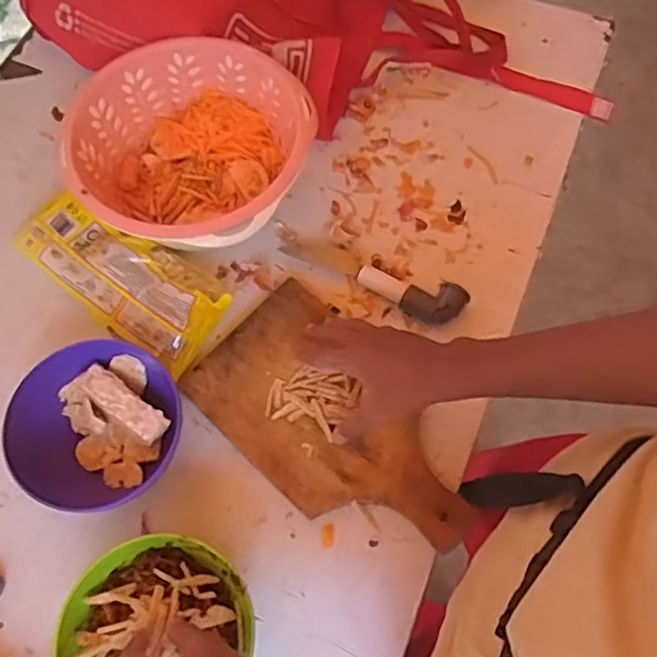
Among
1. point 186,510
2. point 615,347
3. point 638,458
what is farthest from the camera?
point 186,510

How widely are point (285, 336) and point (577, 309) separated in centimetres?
101.6

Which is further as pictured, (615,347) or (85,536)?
(85,536)

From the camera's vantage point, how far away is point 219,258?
716 mm

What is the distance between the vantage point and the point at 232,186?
71.1cm

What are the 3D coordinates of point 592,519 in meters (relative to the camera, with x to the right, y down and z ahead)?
(0.146, 0.106, 0.365)

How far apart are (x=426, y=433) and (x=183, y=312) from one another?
26.7 cm

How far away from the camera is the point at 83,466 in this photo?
62.6cm

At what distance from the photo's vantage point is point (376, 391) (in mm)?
558

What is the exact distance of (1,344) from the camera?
2.230 feet

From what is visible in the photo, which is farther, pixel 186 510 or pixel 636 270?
pixel 636 270

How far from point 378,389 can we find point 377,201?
27.2 cm

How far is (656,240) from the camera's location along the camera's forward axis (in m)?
1.565

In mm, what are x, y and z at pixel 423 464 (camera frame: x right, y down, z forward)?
(90, 128, 619)

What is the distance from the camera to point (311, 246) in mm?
733

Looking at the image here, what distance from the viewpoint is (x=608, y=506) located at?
0.366 metres

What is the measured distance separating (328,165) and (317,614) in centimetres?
48.1

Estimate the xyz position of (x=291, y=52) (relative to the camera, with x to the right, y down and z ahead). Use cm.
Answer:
(-4.2, -30.9, 73.9)

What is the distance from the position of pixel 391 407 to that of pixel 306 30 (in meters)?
0.485

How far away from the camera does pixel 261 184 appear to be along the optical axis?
2.351ft

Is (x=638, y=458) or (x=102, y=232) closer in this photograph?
(x=638, y=458)

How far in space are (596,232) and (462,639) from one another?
135.0cm

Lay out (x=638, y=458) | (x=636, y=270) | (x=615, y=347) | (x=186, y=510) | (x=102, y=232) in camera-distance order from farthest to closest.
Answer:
1. (x=636, y=270)
2. (x=102, y=232)
3. (x=186, y=510)
4. (x=615, y=347)
5. (x=638, y=458)
